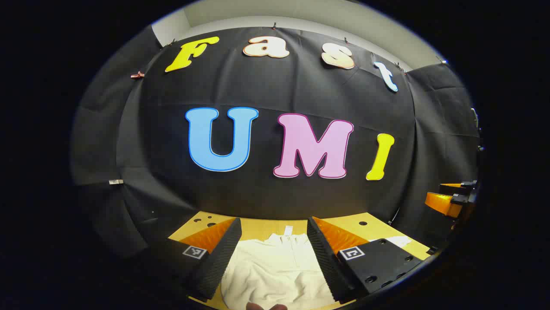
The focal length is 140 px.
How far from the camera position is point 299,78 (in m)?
0.538

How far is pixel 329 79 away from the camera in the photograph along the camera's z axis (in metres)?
0.540

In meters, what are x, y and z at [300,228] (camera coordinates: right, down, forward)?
(0.134, 0.426, 0.609)

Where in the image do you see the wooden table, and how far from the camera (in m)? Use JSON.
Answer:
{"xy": [345, 223], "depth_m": 0.621}

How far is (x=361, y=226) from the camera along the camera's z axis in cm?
56.6

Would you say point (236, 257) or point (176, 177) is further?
point (176, 177)

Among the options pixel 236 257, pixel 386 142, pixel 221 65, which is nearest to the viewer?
pixel 236 257

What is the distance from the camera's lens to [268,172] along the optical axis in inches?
24.33

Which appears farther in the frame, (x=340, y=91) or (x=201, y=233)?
(x=340, y=91)

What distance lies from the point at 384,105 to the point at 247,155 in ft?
2.592

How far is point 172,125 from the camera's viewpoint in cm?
53.8

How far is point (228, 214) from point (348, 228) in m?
0.670

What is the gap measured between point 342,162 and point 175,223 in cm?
104.3

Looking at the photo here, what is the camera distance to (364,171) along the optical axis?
61.8cm

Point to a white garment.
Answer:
(276,270)

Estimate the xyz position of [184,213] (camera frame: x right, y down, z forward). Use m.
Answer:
(-0.556, 0.402, 0.652)

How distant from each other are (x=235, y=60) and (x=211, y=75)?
0.144 meters

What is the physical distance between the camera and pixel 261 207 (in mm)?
669

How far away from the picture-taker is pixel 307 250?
0.413 metres
